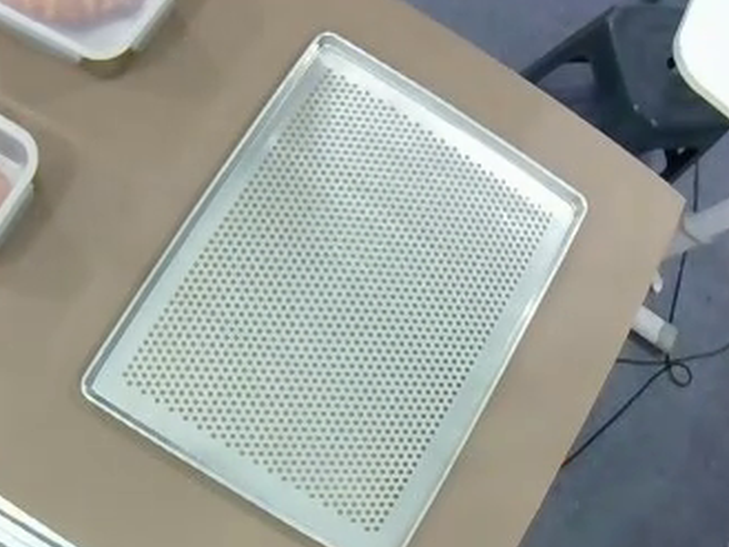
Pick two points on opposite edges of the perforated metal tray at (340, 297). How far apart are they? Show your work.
True span ~ 31.0 cm
Opposite edges: (196, 207), (493, 393)
Span in pixels = sqrt((493 - 196)**2 + (393 - 207)**2) = 350 px
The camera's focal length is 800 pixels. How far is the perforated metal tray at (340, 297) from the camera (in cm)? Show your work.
Depth = focal length * true span / span in pixels = 800 * 31.0 / 350 = 70.9 cm
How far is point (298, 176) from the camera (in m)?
0.707
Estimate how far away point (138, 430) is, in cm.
65.6
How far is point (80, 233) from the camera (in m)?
0.676
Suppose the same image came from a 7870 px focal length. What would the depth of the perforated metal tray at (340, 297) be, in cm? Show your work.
Depth = focal length * true span / span in pixels = 7870 * 31.0 / 350 = 697.1 cm
